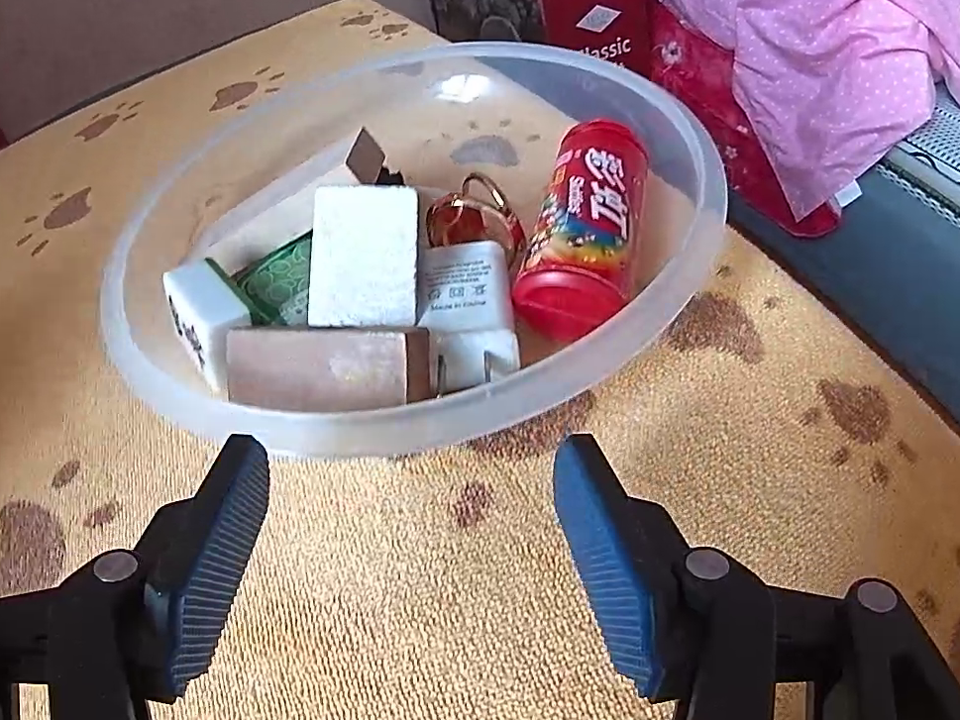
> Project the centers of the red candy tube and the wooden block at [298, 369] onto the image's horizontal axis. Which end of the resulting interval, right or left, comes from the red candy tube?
Right.
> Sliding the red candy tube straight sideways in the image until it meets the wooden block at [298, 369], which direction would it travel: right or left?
Left.
